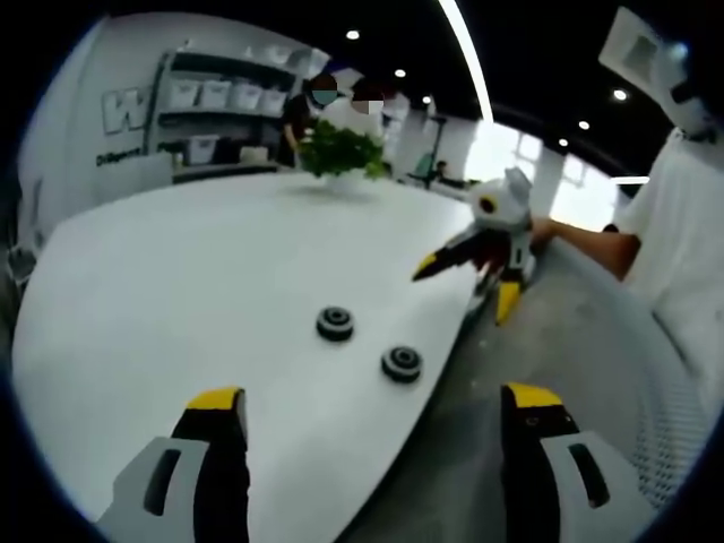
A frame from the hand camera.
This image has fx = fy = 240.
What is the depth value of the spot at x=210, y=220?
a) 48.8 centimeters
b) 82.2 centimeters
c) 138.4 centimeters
a
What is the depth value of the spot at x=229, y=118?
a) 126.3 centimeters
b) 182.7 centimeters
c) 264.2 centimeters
b
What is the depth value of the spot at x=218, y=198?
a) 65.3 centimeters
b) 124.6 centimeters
a
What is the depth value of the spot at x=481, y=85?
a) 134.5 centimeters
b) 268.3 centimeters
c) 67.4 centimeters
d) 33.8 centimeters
b
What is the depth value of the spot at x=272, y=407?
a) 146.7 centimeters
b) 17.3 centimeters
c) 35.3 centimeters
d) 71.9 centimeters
b
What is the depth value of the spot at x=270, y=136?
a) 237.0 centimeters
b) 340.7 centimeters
a
